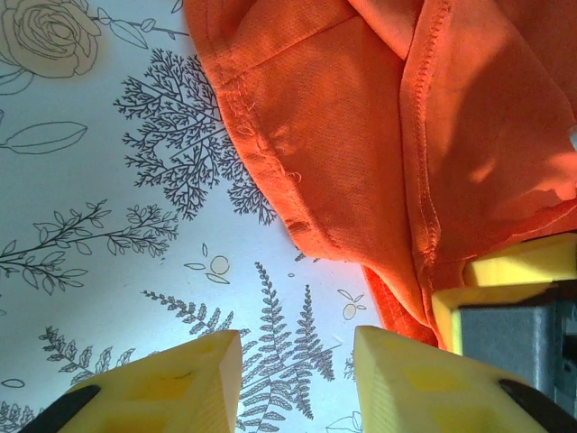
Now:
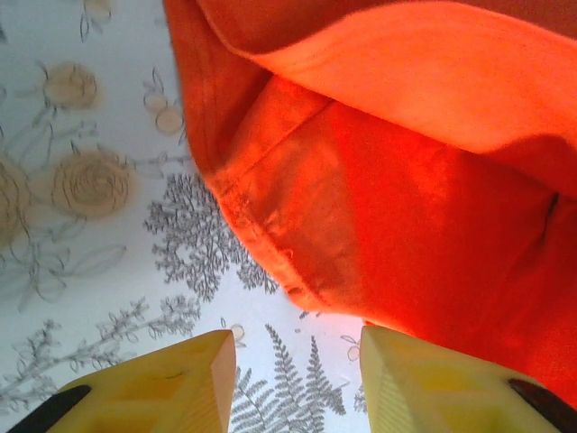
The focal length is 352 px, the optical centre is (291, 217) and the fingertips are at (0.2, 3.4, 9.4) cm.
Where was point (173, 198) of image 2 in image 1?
[158, 79]
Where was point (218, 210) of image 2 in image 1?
[213, 109]
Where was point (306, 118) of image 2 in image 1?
[328, 24]
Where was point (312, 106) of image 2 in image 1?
[336, 12]
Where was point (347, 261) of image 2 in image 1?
[361, 197]
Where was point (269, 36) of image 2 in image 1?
out of view
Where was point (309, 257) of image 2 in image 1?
[318, 187]
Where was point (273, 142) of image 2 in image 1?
[289, 40]
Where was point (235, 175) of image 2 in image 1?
[242, 66]
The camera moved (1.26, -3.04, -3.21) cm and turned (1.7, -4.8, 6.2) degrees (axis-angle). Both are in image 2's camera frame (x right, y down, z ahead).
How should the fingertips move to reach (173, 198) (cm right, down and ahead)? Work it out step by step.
Match in image 1: (158, 79)
Lens distortion: small
With the camera's turn undone = (158, 79) rotated by (-1.7, 4.8, -6.2) degrees = (179, 108)
Shift in y = 108 - 198 = -90 px
Pixels from centre = 108 - 217 = -109 px
Depth = (focal length * move down - pixels from centre * move ahead) / shift = (352 * (-3.04) - (-109) * (-3.21)) / (-90) = (-1070.08 - 349.89) / (-90) = -1419.97 / (-90) = 15.8 cm
Right of the camera = (x - centre x) * depth / focal length = (173 - 291) * 15.8 / 352 = -5.3 cm
Down from the camera = (y - centre y) * depth / focal length = (198 - 217) * 15.8 / 352 = -0.9 cm
From the fingertips = (right, down, depth) - fingertips = (-5.3, -0.9, 15.8) - (0.2, 3.4, 9.4) = (-5.5, -4.3, 6.4) cm
Between the fingers? no
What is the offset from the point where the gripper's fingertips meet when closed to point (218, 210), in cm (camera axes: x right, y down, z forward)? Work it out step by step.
Match in image 1: (213, 109)
Lens distortion: small
With the camera's turn undone = (213, 109) rotated by (-1.7, 4.8, -6.2) degrees = (234, 129)
Shift in y = 129 - 210 = -81 px
Pixels from centre = 129 - 217 = -88 px
Depth = (focal length * move down - pixels from centre * move ahead) / shift = (352 * (-3.04) - (-88) * (-3.21)) / (-81) = (-1070.08 - 282.48) / (-81) = -1352.56 / (-81) = 16.7 cm
Right of the camera = (x - centre x) * depth / focal length = (218 - 291) * 16.7 / 352 = -3.5 cm
Down from the camera = (y - centre y) * depth / focal length = (210 - 217) * 16.7 / 352 = -0.3 cm
From the fingertips = (right, down, depth) - fingertips = (-3.5, -0.3, 16.7) - (0.2, 3.4, 9.4) = (-3.7, -3.7, 7.3) cm
Between the fingers? no
